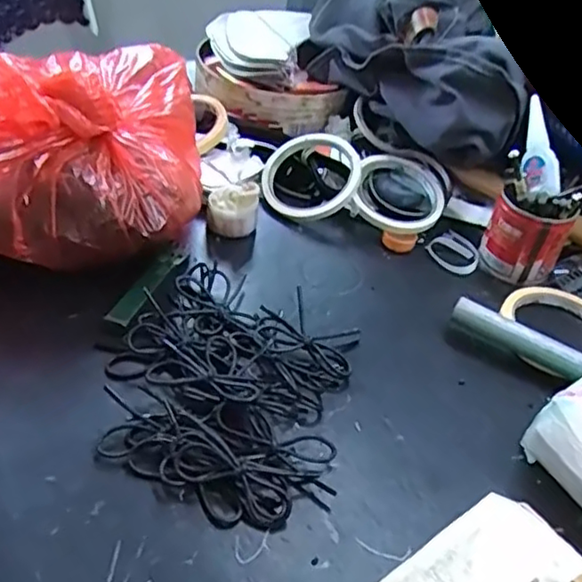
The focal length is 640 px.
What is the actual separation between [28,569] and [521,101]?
50.1cm

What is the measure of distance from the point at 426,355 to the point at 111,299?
230mm

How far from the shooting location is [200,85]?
2.246ft

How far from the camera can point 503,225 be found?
52.7cm

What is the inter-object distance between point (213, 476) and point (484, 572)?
15.0 cm

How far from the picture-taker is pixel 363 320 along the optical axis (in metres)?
0.48

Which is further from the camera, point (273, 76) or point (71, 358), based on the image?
point (273, 76)

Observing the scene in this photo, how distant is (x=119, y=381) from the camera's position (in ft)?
1.34

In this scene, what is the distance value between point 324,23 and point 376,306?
1.224 ft

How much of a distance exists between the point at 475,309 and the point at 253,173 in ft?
0.80

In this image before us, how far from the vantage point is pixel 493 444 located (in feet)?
1.35

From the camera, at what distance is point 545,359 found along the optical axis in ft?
1.50

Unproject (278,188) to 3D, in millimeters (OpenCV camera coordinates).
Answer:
(-12, -97, 603)

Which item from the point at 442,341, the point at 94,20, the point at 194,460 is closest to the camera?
the point at 194,460

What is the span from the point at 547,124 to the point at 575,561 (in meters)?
0.35

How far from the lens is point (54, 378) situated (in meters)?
0.41

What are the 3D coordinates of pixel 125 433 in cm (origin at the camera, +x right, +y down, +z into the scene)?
(-9.7, 8.3, 37.1)

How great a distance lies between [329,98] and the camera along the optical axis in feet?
2.17

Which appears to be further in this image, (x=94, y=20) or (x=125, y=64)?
(x=94, y=20)

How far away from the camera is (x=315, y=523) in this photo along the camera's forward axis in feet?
1.15

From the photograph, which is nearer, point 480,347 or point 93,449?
point 93,449

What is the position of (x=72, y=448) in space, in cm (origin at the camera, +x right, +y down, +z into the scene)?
(-12.6, 9.1, 36.7)

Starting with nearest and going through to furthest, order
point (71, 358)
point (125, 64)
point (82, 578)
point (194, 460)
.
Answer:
point (82, 578)
point (194, 460)
point (71, 358)
point (125, 64)
